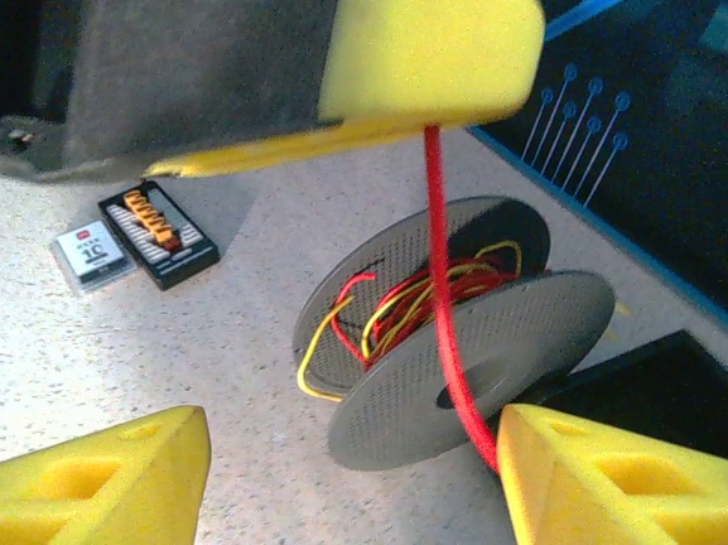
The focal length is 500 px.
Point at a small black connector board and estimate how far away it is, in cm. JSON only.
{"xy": [158, 236], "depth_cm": 49.8}
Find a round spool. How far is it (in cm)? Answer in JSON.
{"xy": [496, 356], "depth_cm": 29.3}
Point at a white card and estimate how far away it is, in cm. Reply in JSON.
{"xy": [90, 252], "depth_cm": 49.1}
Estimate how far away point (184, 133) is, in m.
0.062
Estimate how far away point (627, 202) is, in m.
0.565
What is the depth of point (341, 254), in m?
0.522
